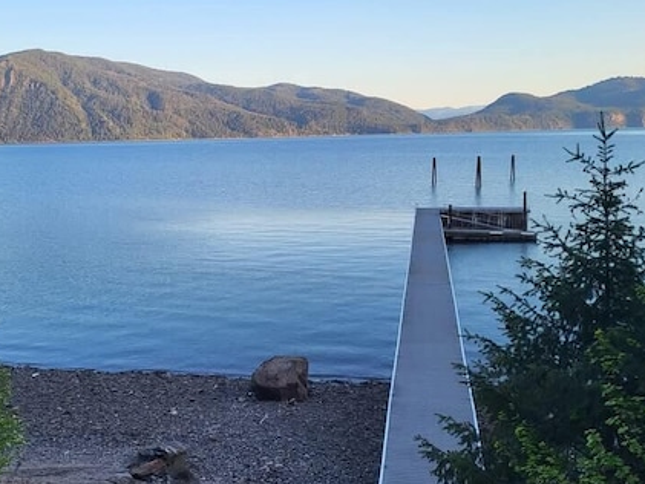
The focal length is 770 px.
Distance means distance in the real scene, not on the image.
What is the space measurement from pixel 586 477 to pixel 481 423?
34.4 feet

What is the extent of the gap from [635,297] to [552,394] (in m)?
1.19

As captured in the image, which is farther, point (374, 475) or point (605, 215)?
point (374, 475)

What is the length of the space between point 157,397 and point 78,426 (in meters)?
2.67

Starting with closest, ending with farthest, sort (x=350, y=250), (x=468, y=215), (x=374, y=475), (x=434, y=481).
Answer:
(x=434, y=481) → (x=374, y=475) → (x=350, y=250) → (x=468, y=215)

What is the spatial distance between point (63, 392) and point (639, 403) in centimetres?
1780

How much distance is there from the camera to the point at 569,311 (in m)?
7.33

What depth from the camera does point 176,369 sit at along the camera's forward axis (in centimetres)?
2334

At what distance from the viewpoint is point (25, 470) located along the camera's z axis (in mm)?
14691

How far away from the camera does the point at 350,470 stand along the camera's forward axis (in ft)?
50.0

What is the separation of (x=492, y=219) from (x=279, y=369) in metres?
35.0

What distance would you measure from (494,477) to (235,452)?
33.2 feet

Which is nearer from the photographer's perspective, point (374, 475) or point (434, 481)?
point (434, 481)

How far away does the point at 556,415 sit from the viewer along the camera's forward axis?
6.54 metres

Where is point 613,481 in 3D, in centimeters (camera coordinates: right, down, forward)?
(195, 161, 539)

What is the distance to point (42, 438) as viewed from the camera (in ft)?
56.2

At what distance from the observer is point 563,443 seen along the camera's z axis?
6519mm

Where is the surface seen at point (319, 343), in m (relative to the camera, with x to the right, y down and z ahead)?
(-0.12, 3.37, 25.78)

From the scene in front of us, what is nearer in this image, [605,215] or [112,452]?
[605,215]

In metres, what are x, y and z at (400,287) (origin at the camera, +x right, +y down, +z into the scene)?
(3.32, 1.93, 33.42)

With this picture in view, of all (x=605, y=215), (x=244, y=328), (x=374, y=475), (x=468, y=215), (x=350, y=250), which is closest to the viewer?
(x=605, y=215)

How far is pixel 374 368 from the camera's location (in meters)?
23.4

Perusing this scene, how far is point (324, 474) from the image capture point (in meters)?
15.0
